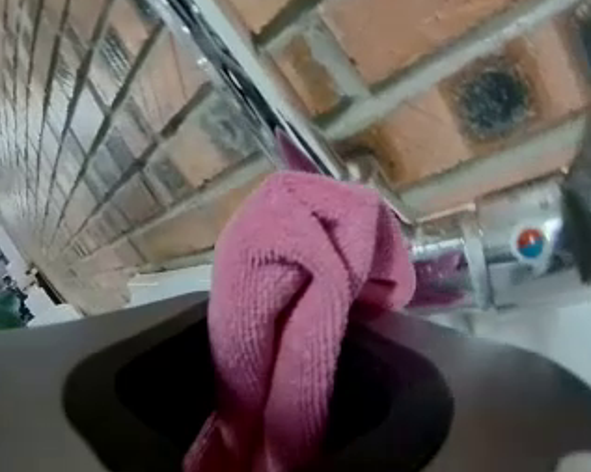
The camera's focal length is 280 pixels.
more distant: the point at [381, 19] or the point at [40, 47]: the point at [40, 47]
Euclidean distance the point at [442, 305] to the point at [284, 19]: 153 millimetres
the point at [86, 47] vs the point at [159, 329] farther: the point at [86, 47]
the point at [284, 19]/the point at [56, 196] farther from lens: the point at [56, 196]
direct distance the point at [86, 47]–the point at [56, 196]: 498 millimetres
point-to-point distance the point at [381, 19]–the point at [159, 329]: 153 millimetres
